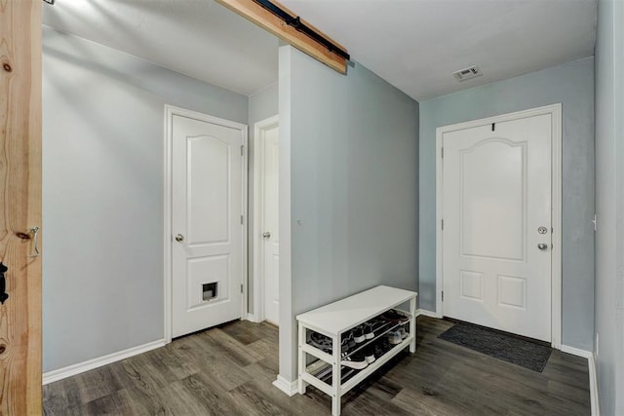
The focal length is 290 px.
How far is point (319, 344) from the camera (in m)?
1.926
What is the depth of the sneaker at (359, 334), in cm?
205.2
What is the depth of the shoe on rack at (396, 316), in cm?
238.1
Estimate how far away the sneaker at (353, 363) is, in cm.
188.4
